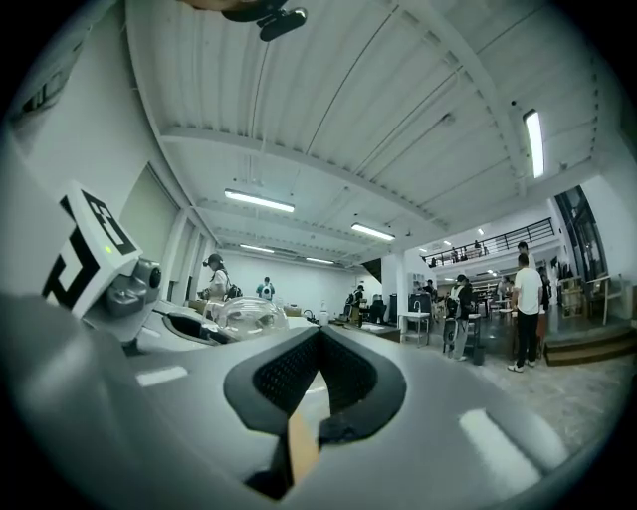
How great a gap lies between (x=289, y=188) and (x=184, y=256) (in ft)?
10.36

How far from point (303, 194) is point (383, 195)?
1.32 meters

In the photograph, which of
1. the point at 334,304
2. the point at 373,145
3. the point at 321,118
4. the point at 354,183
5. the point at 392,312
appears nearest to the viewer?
the point at 321,118

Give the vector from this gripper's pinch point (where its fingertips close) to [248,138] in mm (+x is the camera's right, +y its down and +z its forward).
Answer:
(-835, -1408, 1301)

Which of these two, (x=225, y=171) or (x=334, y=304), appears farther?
(x=334, y=304)

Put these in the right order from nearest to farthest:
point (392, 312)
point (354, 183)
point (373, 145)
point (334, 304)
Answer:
point (373, 145), point (354, 183), point (392, 312), point (334, 304)

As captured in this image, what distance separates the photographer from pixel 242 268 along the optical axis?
441.2 cm

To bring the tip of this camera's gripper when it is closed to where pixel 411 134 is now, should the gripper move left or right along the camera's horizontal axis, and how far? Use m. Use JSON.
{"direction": "right", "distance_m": 0.991}

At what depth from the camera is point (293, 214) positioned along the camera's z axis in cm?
319.3

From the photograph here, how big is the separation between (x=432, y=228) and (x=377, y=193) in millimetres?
2003

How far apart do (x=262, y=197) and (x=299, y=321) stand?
2.62 metres

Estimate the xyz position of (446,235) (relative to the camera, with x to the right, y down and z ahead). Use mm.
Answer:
(2973, -444, 2917)

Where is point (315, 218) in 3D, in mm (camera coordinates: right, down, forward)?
(-114, -797, 3286)

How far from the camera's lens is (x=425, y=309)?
3.25 m

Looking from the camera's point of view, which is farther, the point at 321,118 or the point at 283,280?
the point at 283,280

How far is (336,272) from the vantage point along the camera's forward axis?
521.6cm

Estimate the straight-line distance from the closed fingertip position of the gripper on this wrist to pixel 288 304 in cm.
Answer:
484.7

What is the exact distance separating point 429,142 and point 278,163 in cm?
190.8

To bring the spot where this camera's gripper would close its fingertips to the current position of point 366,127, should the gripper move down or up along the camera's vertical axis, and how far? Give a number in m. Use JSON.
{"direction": "up", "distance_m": 1.372}

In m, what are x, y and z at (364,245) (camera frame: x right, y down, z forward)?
(1.226, -0.244, 4.024)

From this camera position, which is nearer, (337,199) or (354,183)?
(354,183)

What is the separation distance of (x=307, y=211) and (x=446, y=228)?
3140mm

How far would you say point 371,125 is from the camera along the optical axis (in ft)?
3.99

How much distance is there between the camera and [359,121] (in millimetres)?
1195

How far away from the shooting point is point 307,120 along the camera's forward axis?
123.8cm

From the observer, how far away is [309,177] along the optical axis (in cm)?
208.1

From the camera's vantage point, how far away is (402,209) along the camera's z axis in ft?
7.39
